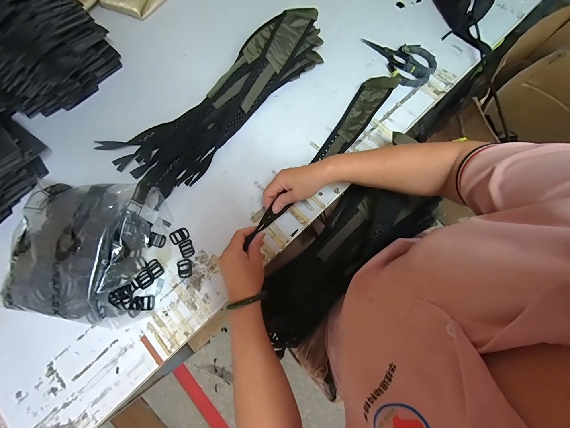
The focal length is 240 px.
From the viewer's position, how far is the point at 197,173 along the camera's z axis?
52.4cm

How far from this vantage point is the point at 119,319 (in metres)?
0.446

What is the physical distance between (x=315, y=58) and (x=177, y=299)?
608 mm

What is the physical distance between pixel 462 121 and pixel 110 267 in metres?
1.027

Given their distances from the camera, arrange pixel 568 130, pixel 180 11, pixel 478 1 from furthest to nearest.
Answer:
pixel 568 130, pixel 180 11, pixel 478 1

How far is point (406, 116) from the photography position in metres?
0.541

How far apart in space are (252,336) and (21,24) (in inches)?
25.84

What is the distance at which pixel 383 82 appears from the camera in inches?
21.10

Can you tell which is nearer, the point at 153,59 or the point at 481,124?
the point at 153,59

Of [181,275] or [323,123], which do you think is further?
[323,123]

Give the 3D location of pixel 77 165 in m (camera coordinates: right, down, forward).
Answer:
(-0.458, -0.107, 0.539)

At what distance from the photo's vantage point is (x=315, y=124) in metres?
0.545

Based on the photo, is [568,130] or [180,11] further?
[568,130]

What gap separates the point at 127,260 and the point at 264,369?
0.336 m

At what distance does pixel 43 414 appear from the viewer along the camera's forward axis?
0.426 m

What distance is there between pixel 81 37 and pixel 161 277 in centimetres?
53.4

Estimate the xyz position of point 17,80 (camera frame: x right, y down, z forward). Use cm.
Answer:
(-52.6, -26.2, 47.8)

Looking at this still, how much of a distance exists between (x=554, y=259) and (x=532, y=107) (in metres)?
1.351

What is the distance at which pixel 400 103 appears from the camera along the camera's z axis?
1.810ft

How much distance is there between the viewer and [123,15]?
2.057 ft

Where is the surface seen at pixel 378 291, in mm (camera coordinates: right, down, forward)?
(123, 101, 318)

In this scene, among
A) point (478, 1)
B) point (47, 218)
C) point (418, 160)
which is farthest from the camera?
point (478, 1)

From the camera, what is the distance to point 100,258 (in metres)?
0.448
